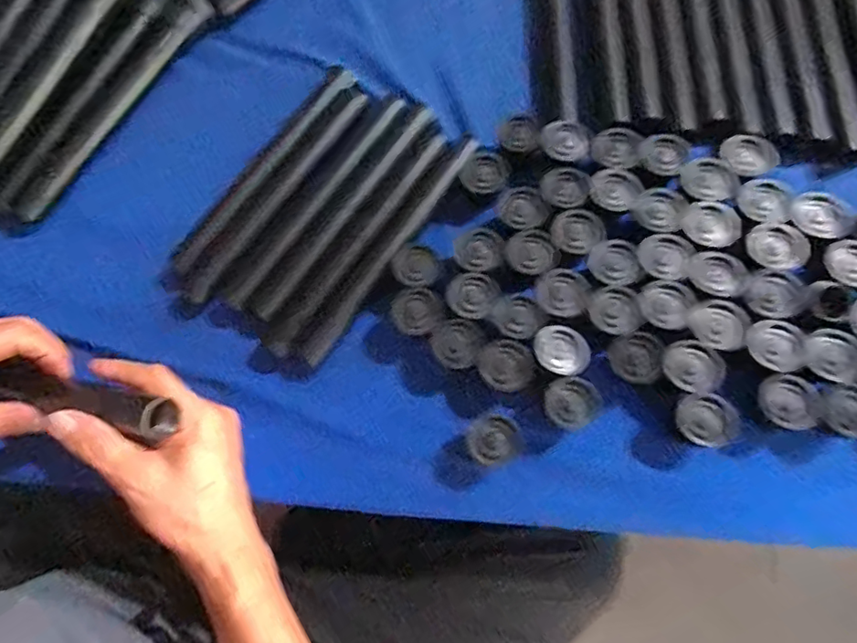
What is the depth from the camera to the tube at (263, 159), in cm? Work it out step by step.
Edge pixels: (348, 70), (171, 271)
True size parallel to the image plane ≈ 23.0 cm
Size in the image = sqrt((348 - 171)^2 + (271 - 70)^2) = 268 px
Focal length ≈ 540 px
Depth = focal length * true size / size in the image = 540 * 23.0 / 268 = 46.3 cm
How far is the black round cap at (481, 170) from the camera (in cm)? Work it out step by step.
Edge pixels: (459, 173), (510, 173)
True size parallel to the image plane ≈ 4.0 cm
Size in the image = 510 - 459 = 51 px
Depth = focal length * true size / size in the image = 540 * 4.0 / 51 = 42.4 cm
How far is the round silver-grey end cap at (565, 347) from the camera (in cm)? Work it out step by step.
Edge pixels: (533, 349), (591, 350)
True size parallel to the image plane ≈ 4.0 cm
Size in the image = sqrt((591 - 533)^2 + (350 - 349)^2) = 58 px
Depth = focal length * true size / size in the image = 540 * 4.0 / 58 = 37.2 cm
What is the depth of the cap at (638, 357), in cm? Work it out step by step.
Edge pixels: (607, 350), (663, 350)
True size parallel to the image plane ≈ 3.8 cm
Size in the image = 663 - 607 = 56 px
Depth = focal length * true size / size in the image = 540 * 3.8 / 56 = 36.6 cm
